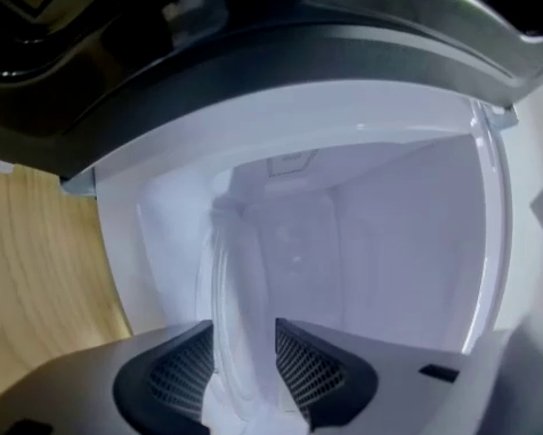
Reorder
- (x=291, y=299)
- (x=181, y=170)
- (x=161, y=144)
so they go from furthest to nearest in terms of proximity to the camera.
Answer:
(x=291, y=299) > (x=181, y=170) > (x=161, y=144)

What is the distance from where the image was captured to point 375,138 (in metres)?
0.078

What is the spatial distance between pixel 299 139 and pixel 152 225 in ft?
0.260

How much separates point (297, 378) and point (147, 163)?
13.7 centimetres

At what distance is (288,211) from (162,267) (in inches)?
10.74

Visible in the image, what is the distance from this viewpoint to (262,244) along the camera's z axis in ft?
1.070

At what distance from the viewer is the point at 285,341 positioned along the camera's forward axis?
9.0 cm

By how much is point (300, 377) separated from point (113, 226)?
129mm

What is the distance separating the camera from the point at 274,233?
0.329 m

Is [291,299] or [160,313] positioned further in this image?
[291,299]

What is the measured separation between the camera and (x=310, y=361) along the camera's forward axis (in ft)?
0.224

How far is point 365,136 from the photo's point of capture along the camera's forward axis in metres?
0.075

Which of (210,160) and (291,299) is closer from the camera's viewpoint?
(210,160)

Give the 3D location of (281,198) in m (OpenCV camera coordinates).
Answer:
(0.018, -0.037, 0.327)

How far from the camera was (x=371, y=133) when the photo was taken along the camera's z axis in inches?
2.89

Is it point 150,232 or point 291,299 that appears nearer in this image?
point 150,232

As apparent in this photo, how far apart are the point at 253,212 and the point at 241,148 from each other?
259 mm

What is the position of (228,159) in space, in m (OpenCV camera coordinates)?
(-0.019, -0.026, 0.074)

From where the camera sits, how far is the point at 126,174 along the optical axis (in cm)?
6.2

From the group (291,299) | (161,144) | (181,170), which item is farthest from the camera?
(291,299)

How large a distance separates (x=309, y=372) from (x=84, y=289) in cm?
12.6

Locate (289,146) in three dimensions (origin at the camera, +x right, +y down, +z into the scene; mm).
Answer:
(8, -30, 73)

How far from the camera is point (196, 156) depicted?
2.57 inches
